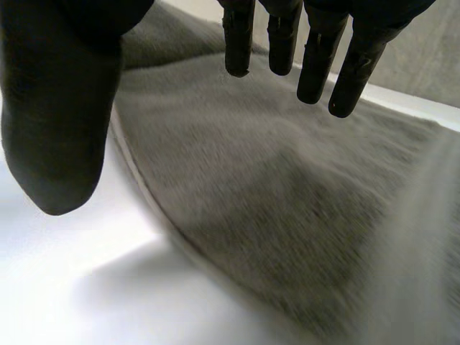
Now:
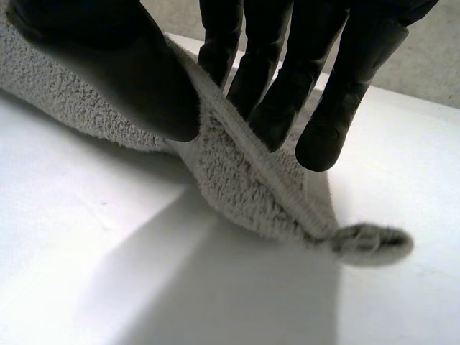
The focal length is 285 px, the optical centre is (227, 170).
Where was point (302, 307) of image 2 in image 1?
out of view
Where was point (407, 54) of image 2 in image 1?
out of view
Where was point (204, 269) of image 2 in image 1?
out of view
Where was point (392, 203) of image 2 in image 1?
out of view
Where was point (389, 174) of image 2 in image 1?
out of view
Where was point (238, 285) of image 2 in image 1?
out of view
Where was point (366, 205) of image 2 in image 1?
out of view
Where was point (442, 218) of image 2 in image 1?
out of view
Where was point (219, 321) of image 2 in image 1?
out of view
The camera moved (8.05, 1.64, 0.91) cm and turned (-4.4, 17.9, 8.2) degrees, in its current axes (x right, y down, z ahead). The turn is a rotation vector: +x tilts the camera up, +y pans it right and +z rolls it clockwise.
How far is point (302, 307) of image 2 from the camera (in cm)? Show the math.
In image 1: out of view, so can't triangulate
Depth ≈ 11.9 cm
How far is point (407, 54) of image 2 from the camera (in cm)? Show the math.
In image 1: out of view, so can't triangulate
Depth ≈ 55.6 cm
